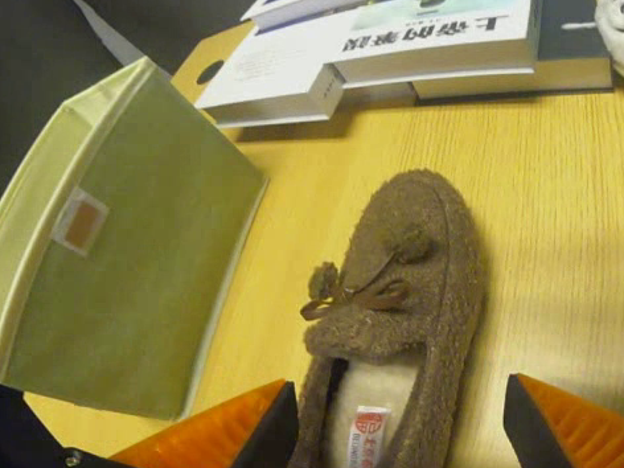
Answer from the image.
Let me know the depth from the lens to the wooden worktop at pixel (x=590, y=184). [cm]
Its depth is about 23.1 cm.
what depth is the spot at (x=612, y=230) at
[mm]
Depth: 210 mm.
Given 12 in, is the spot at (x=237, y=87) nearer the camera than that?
Nope.
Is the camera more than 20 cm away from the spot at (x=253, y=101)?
Yep.
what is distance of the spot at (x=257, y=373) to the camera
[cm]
Approximately 31.4 cm.
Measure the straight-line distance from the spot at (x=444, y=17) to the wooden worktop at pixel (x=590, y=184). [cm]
Roughly 17.6 cm.
